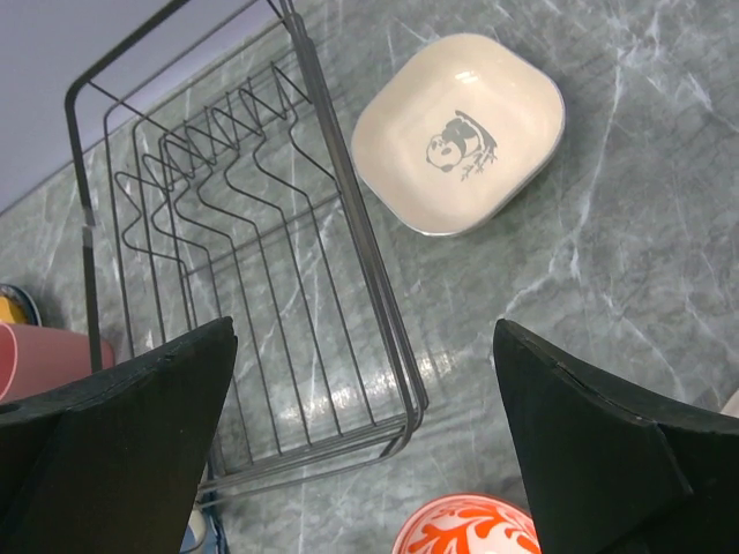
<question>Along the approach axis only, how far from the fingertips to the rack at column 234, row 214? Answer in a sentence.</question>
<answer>In the pointing direction, the distance still to close between the jaws and the rack at column 234, row 214 is 266 millimetres.</answer>
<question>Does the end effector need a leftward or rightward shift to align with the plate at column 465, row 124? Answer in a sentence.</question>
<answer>Relative to my fingers, the plate at column 465, row 124 is on my right.</answer>
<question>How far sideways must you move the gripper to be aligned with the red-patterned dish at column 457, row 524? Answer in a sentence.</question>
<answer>The lateral offset of the red-patterned dish at column 457, row 524 from the gripper fingertips is 60 millimetres to the right.</answer>
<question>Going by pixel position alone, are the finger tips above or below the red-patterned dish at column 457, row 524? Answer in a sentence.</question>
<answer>In the picture, the finger tips are above the red-patterned dish at column 457, row 524.</answer>
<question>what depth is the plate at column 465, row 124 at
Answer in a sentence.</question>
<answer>The estimated depth of the plate at column 465, row 124 from the camera is 372 millimetres.</answer>
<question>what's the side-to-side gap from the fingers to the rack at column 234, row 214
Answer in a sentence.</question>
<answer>The lateral shift required before the jaws line up with the rack at column 234, row 214 is 145 millimetres to the left.</answer>
